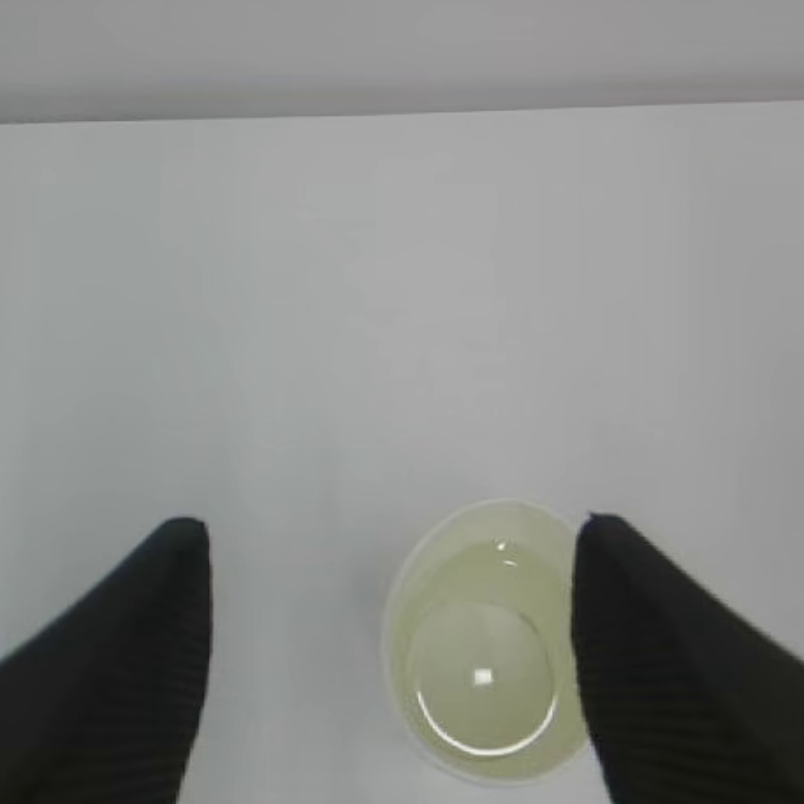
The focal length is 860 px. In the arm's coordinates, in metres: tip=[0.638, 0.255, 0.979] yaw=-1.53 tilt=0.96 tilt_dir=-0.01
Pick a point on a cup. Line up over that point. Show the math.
Cup: at (489, 664)
Going straight down, the gripper lands at: (341, 796)
Gap right in the picture: about 0.052 m
Gap up in the picture: about 0.042 m
Picture right, in the arm's axes = (cos(yaw), sin(yaw)) = (cos(-1.53), sin(-1.53)) = (0.041, -0.999)
Picture up, in the arm's axes = (-sin(yaw), cos(yaw)) = (0.999, 0.041)
Move = gap right * picture right + gap up * picture up = 0.052 * (0.041, -0.999) + 0.042 * (0.999, 0.041) = (0.044, -0.050) m
New position = tip + move = (0.638, 0.255) + (0.044, -0.050) = (0.682, 0.205) m
Distance to move = sqrt(0.044^2 + (-0.050)^2) = 0.067 m
Lined up before moving (within 0.02 m)? 0.067 >= 0.02, so no
